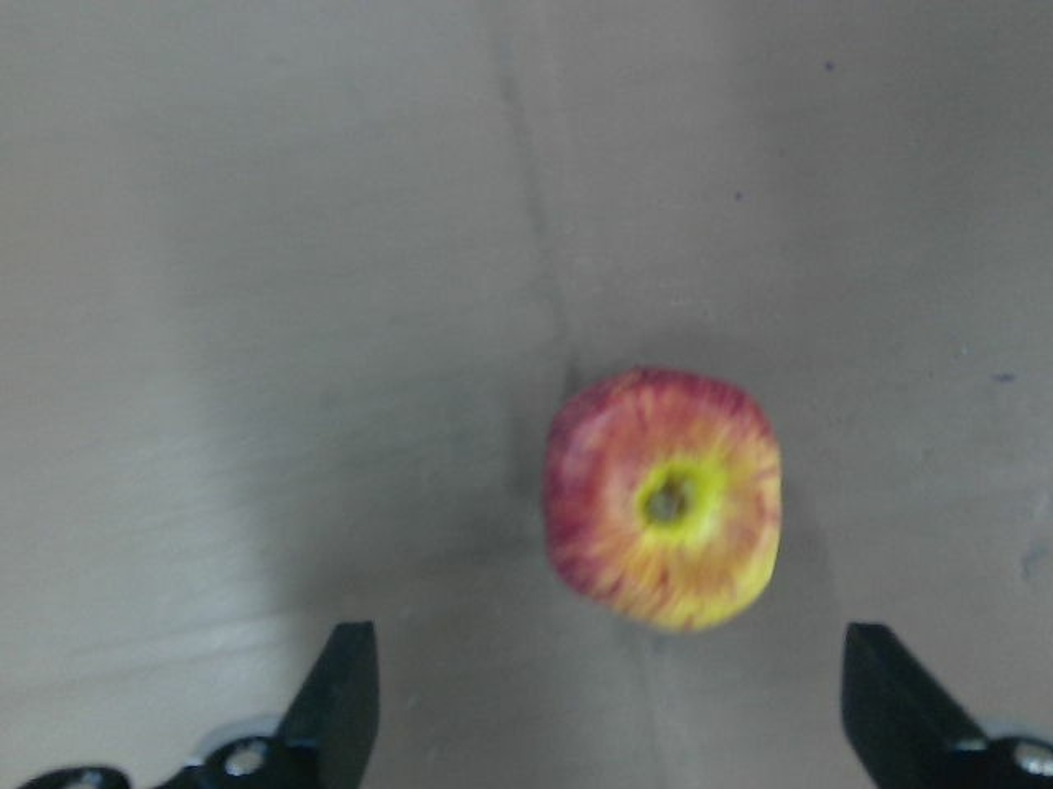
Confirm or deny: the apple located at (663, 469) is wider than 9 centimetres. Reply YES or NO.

NO.

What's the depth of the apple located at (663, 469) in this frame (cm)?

18.2 centimetres.

